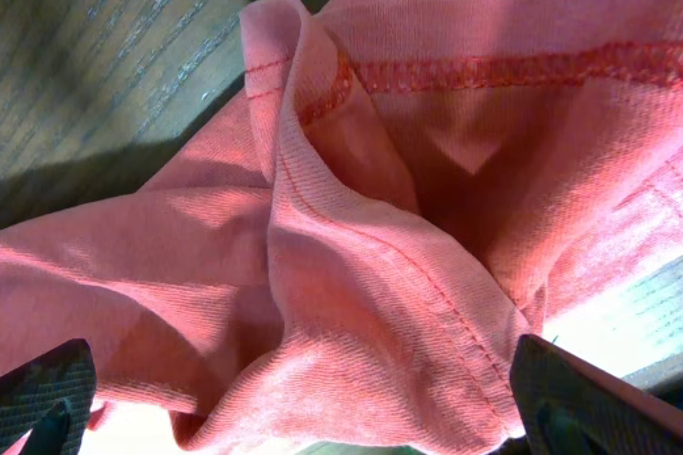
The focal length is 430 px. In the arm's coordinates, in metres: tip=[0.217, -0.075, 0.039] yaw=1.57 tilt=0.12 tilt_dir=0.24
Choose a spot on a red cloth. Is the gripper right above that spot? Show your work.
Red cloth: at (452, 168)
Where the gripper would land: (297, 322)
Offset right in the picture ~ 0.043 m
Offset up in the picture ~ 0.030 m
Picture right, in the arm's axes = (cos(yaw), sin(yaw)) = (cos(1.57), sin(1.57)) = (0.001, 1.000)
Picture up, in the arm's axes = (-sin(yaw), cos(yaw)) = (-1.000, 0.001)
Move = offset right * picture right + offset up * picture up = 0.043 * (0.001, 1.000) + 0.030 * (-1.000, 0.001) = (-0.030, 0.043) m
Goal = tip + move = (0.217, -0.075) + (-0.030, 0.043) = (0.187, -0.032) m
Length of the move = sqrt((-0.030)**2 + 0.043**2) = 0.052 m
Lined up (within 0.02 m)? 0.052 >= 0.02, so no
